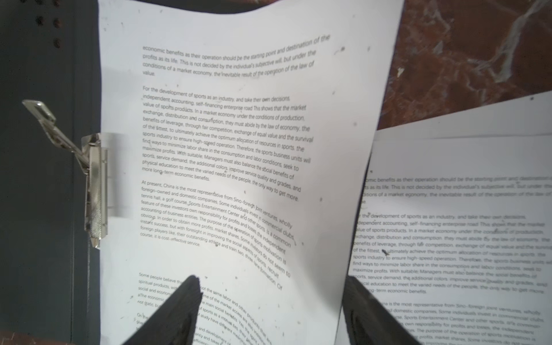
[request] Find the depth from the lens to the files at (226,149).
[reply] It's about 158 millimeters away.
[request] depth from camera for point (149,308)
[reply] Around 182 millimeters.
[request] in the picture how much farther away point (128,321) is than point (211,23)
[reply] Approximately 39 millimeters.
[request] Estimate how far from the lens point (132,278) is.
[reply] It's roughly 180 millimeters from the lens.
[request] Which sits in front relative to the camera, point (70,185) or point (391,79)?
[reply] Point (391,79) is the nearer one.
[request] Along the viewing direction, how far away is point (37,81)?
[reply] Around 169 millimeters.
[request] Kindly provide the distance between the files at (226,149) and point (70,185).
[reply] They're about 150 millimeters apart.
